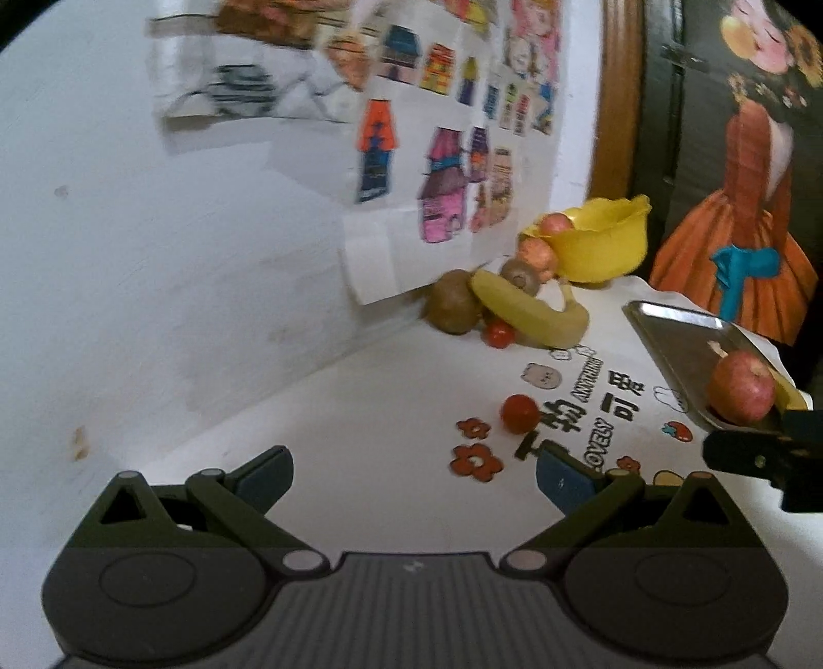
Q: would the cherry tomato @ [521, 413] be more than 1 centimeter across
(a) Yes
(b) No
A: (a) Yes
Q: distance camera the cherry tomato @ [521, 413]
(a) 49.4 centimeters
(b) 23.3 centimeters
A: (b) 23.3 centimeters
